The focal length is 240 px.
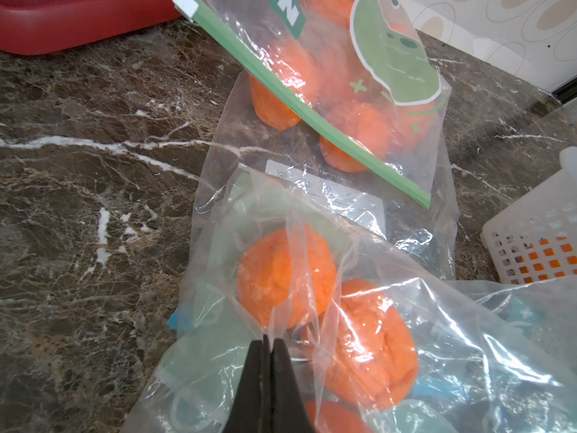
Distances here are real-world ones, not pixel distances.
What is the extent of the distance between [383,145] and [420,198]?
0.176 feet

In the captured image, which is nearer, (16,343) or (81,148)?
(16,343)

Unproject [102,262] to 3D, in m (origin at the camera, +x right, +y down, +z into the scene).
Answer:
(-0.128, 0.029, 0.155)

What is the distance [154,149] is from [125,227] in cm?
6.8

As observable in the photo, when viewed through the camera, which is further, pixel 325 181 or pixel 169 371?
pixel 325 181

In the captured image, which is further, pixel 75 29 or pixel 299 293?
pixel 75 29

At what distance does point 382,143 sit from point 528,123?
52.5 centimetres

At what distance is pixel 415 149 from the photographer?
0.742ft

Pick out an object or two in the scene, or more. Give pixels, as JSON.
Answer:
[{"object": "oranges", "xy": [284, 275]}]

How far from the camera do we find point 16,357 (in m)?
0.123

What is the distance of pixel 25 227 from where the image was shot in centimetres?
14.4

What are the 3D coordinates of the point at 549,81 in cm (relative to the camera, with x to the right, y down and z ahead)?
(66.2, -32.4, 68.4)

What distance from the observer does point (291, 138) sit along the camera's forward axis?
264 mm

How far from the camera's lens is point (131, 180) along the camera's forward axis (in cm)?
18.1

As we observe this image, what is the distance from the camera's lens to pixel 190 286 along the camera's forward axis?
16.9cm

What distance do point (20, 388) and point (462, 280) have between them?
378mm

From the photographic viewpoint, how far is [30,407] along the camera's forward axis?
11.9cm

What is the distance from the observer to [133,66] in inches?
8.58
